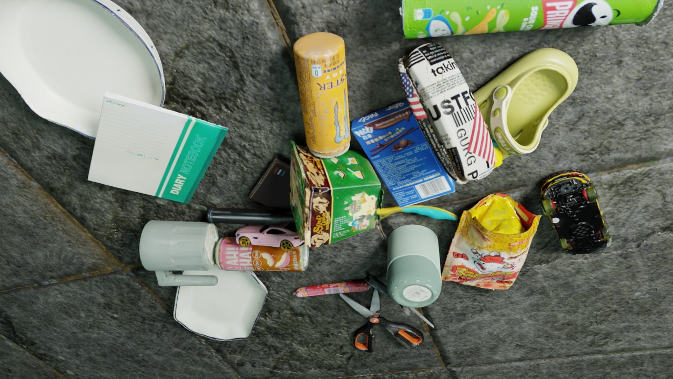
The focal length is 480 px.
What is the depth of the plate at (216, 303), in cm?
93.4
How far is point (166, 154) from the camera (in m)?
0.658
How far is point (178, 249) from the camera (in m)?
0.761
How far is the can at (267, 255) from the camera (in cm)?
80.4
